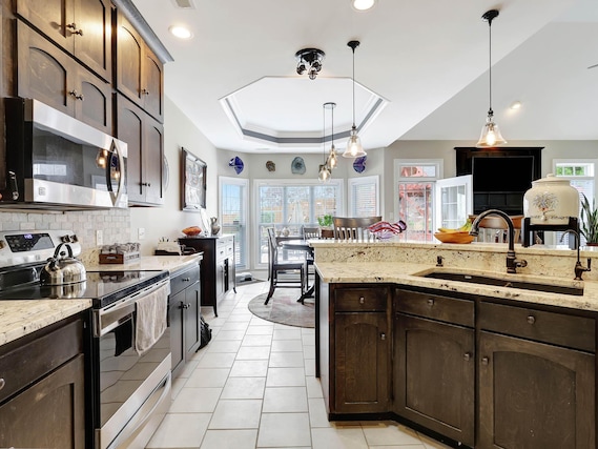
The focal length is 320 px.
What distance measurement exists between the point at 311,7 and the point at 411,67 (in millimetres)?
1241

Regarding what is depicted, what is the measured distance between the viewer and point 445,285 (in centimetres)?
161

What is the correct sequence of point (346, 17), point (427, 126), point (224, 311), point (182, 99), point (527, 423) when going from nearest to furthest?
point (527, 423) < point (346, 17) < point (182, 99) < point (224, 311) < point (427, 126)

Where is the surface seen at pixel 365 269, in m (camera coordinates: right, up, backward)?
(0.44, -0.30, -2.08)

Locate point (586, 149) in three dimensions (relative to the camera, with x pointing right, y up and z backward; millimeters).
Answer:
(5578, 1444, -6100)

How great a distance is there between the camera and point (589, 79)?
489cm

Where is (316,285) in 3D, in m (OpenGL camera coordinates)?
(0.14, -0.49, -2.53)

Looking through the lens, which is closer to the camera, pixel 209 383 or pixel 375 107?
pixel 209 383

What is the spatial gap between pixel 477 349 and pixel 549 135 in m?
6.36

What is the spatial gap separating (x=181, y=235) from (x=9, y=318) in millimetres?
3160

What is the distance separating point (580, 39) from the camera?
421 cm

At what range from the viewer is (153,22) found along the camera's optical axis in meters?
2.17

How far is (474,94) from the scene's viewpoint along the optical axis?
17.0 ft

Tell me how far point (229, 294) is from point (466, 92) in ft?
16.6

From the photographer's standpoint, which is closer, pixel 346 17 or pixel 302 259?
pixel 346 17

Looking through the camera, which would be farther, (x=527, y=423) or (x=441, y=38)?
(x=441, y=38)

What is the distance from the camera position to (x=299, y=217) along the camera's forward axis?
6680 millimetres

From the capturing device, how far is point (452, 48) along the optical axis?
2547 mm

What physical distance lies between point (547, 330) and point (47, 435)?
1948 mm

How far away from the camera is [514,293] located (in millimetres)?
1410

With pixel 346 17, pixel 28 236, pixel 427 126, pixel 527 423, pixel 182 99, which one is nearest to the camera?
pixel 527 423

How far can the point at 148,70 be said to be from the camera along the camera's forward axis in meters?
2.38

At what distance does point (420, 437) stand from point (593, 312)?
3.65 feet
